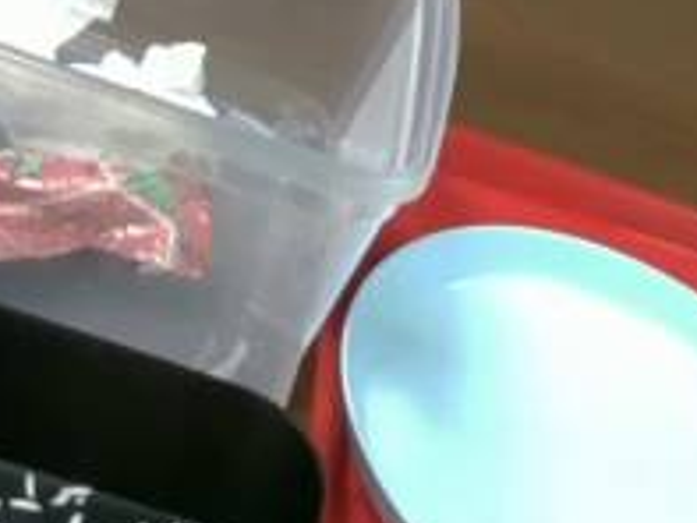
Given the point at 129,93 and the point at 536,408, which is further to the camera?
the point at 536,408

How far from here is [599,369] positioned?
1.308ft

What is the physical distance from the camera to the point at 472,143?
1.533ft

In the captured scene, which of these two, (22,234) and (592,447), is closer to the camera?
(22,234)

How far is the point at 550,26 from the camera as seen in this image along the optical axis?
608 millimetres

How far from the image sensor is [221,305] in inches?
10.99

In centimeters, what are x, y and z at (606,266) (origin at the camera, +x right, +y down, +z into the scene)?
(9.7, 0.2, 42.2)

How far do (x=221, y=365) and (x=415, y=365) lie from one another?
0.303ft

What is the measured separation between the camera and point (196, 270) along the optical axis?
270mm

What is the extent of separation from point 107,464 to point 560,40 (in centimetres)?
40.1

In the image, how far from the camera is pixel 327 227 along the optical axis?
0.852 feet

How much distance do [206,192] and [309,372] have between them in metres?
0.10

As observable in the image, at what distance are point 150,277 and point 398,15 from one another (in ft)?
0.51

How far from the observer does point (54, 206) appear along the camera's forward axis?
0.26 meters

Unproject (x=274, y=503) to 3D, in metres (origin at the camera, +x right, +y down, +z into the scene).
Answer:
(-0.017, 0.059, 0.285)

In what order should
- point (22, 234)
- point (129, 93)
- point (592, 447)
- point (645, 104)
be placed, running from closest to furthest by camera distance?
point (129, 93), point (22, 234), point (592, 447), point (645, 104)

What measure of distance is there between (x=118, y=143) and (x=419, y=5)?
138 mm

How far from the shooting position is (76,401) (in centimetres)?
28.3

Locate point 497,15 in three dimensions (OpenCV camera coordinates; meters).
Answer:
(0.080, -0.131, 0.604)

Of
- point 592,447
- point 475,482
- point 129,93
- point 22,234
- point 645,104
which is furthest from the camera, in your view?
point 645,104

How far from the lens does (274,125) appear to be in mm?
431

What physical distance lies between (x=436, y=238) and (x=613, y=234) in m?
0.11

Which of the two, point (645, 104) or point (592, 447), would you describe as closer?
point (592, 447)
